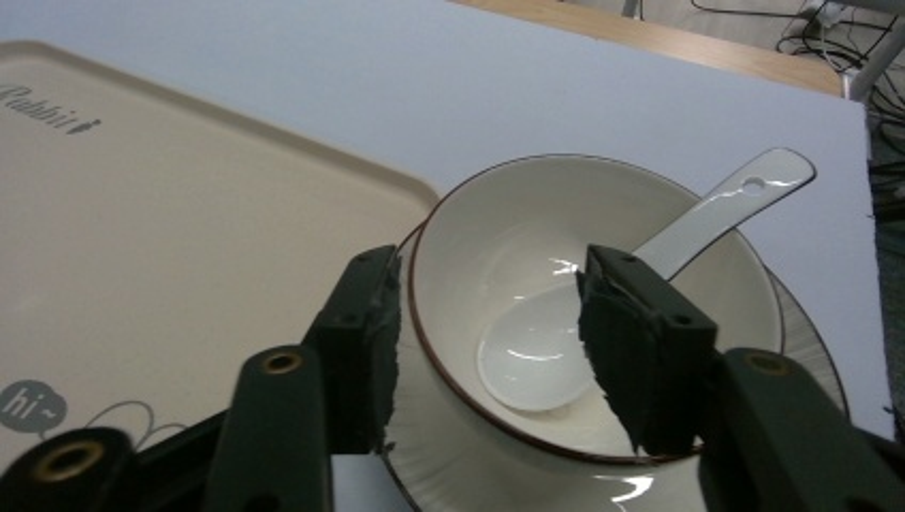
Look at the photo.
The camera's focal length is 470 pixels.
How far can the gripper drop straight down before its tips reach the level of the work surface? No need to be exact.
approx. 106 millimetres
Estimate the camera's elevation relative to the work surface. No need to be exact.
approx. 200 millimetres
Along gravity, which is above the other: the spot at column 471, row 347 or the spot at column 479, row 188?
the spot at column 479, row 188
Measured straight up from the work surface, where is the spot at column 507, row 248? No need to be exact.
approx. 41 millimetres
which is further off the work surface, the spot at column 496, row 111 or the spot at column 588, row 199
the spot at column 588, row 199
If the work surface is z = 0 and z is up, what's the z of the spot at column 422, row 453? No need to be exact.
approx. 22 millimetres
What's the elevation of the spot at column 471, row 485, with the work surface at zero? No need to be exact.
approx. 17 millimetres
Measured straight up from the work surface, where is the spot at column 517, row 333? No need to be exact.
approx. 31 millimetres
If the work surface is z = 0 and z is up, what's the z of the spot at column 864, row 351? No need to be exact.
approx. 0 millimetres
